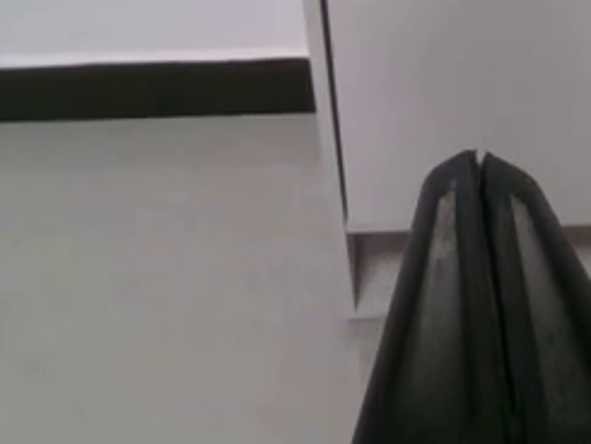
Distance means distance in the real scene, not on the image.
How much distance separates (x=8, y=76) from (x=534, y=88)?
0.449 metres

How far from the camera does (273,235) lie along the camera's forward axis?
0.610 m

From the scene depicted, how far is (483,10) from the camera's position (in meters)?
0.339

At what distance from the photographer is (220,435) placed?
1.731 feet

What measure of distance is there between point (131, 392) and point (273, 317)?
0.351 feet

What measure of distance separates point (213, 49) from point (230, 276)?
0.183 meters

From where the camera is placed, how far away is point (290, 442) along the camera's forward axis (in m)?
0.519

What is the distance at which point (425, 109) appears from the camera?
1.263ft

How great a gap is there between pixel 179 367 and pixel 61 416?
81mm

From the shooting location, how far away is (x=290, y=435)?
0.522 metres

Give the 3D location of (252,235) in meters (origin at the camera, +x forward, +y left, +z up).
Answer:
(0.612, 0.031, -0.010)

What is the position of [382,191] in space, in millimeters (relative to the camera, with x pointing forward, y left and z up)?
(435, -49, 17)

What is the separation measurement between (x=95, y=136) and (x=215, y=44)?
131mm

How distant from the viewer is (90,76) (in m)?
0.654

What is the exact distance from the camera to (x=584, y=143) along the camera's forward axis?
400 millimetres

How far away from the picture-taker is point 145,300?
59.1cm

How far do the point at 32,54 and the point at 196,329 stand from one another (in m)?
0.259

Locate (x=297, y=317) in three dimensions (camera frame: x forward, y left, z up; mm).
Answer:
(569, -4, -68)
